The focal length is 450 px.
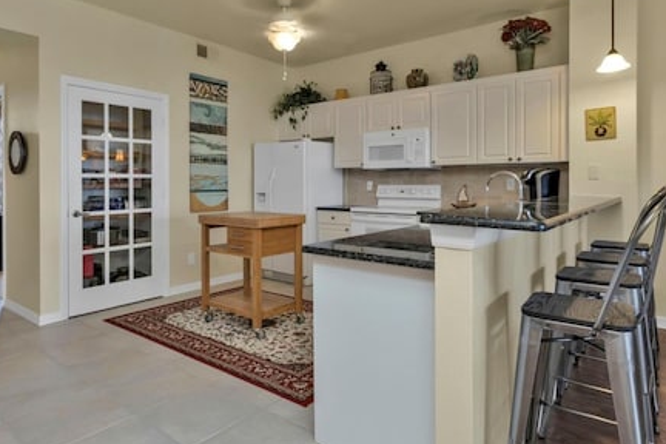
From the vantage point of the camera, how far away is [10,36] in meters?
3.26

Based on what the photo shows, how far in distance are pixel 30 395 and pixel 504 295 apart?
2.44 meters

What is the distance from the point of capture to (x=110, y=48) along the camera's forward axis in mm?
3806

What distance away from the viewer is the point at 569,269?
2400 millimetres

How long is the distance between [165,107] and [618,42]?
386 centimetres

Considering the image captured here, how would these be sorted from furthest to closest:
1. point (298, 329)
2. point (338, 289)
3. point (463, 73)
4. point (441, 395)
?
point (463, 73), point (298, 329), point (338, 289), point (441, 395)

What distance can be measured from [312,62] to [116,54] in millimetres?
2399

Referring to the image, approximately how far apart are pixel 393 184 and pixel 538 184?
2041mm

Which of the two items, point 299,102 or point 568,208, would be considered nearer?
point 568,208

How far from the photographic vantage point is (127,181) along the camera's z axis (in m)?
4.08

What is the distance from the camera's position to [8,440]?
78.8 inches

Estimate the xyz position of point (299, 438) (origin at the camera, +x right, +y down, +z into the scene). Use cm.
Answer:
(-15, 95, 209)

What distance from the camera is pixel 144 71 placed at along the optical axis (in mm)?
4090

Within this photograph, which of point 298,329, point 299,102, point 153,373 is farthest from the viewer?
point 299,102

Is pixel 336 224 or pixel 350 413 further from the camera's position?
pixel 336 224

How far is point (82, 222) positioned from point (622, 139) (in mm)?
4325

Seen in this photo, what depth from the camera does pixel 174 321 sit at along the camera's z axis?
3646 millimetres

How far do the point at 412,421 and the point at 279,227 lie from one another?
1982 millimetres

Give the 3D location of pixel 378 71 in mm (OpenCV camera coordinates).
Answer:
(484, -1640, 4854)

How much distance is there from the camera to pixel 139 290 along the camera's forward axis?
167 inches

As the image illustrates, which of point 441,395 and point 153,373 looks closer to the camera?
point 441,395

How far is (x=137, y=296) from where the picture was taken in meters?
4.23

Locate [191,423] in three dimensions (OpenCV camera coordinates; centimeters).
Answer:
(-68, 95, 220)
